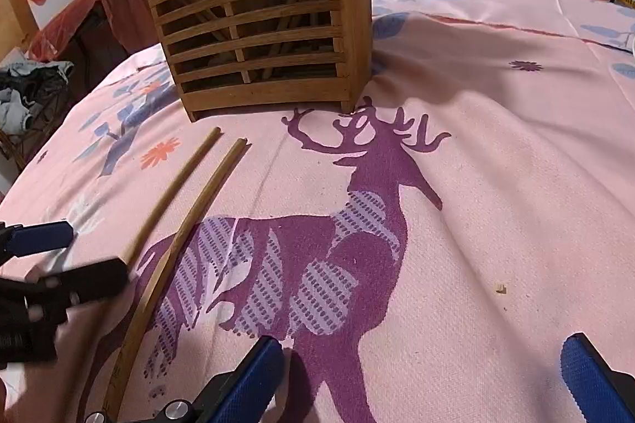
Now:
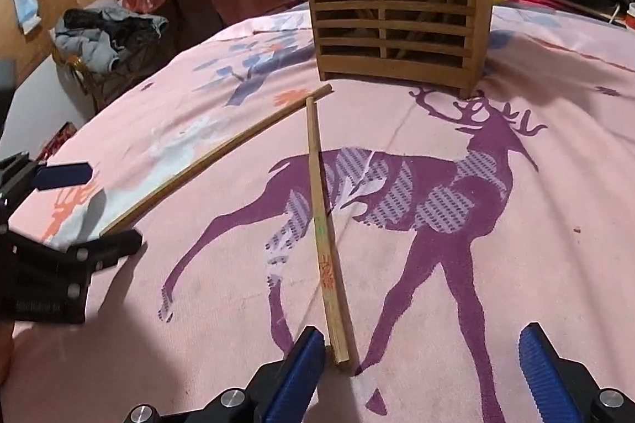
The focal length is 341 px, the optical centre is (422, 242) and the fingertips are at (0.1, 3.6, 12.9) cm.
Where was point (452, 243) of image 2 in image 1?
[335, 348]
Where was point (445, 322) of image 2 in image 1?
out of view
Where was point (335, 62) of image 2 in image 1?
[199, 98]
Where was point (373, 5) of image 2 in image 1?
[223, 24]
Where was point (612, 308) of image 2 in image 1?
[557, 398]
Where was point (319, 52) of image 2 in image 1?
[182, 90]
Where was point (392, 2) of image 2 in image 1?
[243, 15]
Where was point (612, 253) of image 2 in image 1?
[549, 313]
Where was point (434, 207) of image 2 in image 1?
[309, 296]
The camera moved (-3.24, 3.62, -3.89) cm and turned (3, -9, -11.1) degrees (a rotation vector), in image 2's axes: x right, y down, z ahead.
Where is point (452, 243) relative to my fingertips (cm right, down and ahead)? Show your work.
Match in image 1: (335, 348)
Lens distortion: small
Without the rotation = (335, 348) rotated by (-3, 9, 11.1) degrees = (369, 351)
Shift in y = 351 - 243 = 108 px
Pixels from centre = 351 - 242 = 109 px
Depth = (focal length × move down - pixels from centre × move ahead) / shift = (341 × 3.62 - 109 × (-3.89)) / 108 = (1234.42 - (-424.01)) / 108 = 1658.43 / 108 = 15.4 cm
Right of the camera = (x - centre x) × depth / focal length = (452 - 422) × 15.4 / 341 = 1.4 cm
Down from the camera = (y - centre y) × depth / focal length = (243 - 242) × 15.4 / 341 = 0.0 cm
Offset = (right, down, depth) - fingertips = (1.4, 0.0, 15.4) - (0.1, 3.6, 12.9) = (1.3, -3.6, 2.5) cm
If I closed now, would that point be between the fingertips? no
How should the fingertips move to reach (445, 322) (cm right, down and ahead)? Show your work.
Match in image 1: out of view, so can't triangulate
Depth ≈ 12.6 cm
Right of the camera = (x - centre x) × depth / focal length = (445 - 422) × 12.6 / 341 = 0.8 cm
Down from the camera = (y - centre y) × depth / focal length = (322 - 242) × 12.6 / 341 = 3.0 cm
Offset = (right, down, depth) - fingertips = (0.8, 3.0, 12.6) - (0.1, 3.6, 12.9) = (0.7, -0.6, -0.3) cm
If I closed now, would that point be between the fingertips? yes
